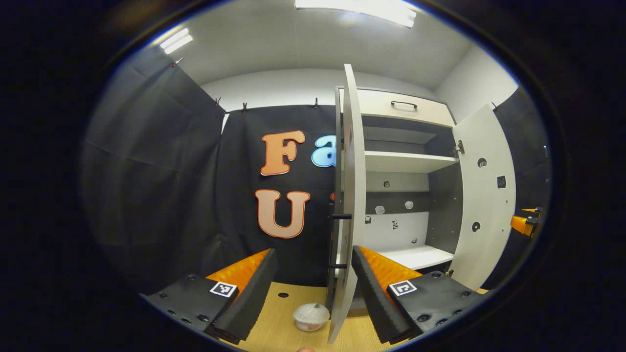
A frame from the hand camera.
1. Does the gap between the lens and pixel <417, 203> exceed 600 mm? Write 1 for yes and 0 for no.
0
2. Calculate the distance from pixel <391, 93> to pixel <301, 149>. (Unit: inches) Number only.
11.5
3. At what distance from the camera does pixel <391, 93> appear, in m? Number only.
0.240
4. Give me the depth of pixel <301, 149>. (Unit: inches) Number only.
17.4
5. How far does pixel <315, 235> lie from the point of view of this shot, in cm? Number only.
38.9
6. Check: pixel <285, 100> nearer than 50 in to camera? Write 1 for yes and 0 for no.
1
